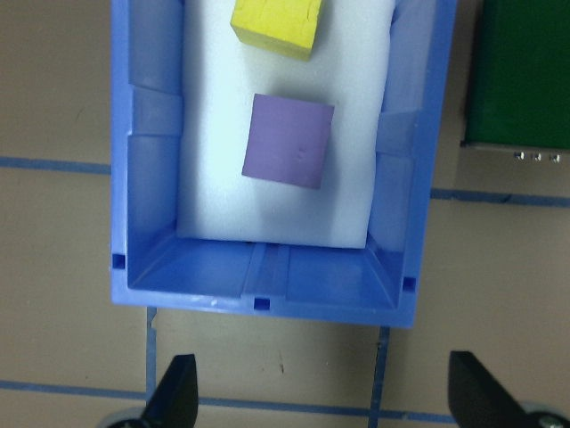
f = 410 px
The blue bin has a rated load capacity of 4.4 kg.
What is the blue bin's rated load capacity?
The blue bin's rated load capacity is 4.4 kg.
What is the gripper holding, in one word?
Nothing
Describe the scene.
A blue plastic bin with a white lining sits on a tan surface marked with blue lines, and it holds a purple block and a yellow block. Part of a green object is visible at the upper right. Two dark gripper fingers show at the bottom corners of the view.
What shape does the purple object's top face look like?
Roughly square
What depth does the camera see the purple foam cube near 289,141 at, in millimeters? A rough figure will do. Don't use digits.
Two hundred ninety-two millimetres.
